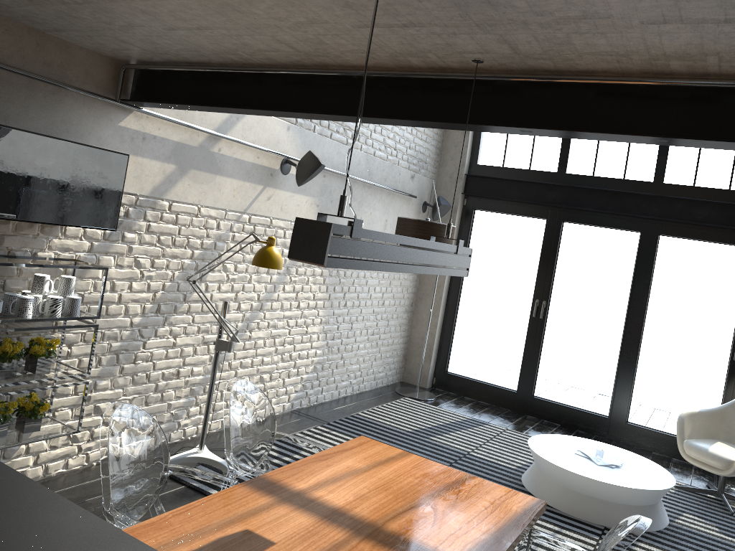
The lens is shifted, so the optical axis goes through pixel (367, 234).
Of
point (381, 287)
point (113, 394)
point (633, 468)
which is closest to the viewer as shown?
point (113, 394)

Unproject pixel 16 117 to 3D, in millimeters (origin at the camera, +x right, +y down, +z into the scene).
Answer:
(-1793, -597, 3241)

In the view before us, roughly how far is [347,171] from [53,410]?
2863 millimetres

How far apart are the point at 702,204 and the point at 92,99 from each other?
5.77 metres

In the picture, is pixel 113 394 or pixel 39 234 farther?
pixel 113 394

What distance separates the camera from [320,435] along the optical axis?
17.2 ft

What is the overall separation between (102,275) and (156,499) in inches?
69.5

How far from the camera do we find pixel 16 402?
329cm

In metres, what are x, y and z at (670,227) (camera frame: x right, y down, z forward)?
(3.17, -0.07, 6.64)

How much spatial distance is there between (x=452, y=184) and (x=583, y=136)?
5.21 metres

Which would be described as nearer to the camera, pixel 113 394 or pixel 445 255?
pixel 445 255

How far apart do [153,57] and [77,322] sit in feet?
5.26

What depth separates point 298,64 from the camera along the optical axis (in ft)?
10.1

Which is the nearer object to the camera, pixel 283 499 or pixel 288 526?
pixel 288 526

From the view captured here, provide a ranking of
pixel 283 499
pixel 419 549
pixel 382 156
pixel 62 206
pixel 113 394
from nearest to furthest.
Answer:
pixel 419 549 → pixel 283 499 → pixel 62 206 → pixel 113 394 → pixel 382 156

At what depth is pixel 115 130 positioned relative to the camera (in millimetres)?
3763

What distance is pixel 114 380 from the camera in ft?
13.2

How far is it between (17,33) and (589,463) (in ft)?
15.3

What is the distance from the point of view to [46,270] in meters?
3.49

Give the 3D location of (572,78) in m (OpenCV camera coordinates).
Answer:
(0.78, -0.59, 2.42)

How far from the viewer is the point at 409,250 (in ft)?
6.83

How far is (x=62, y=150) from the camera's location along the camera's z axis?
3073 mm

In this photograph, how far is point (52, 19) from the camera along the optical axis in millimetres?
3015
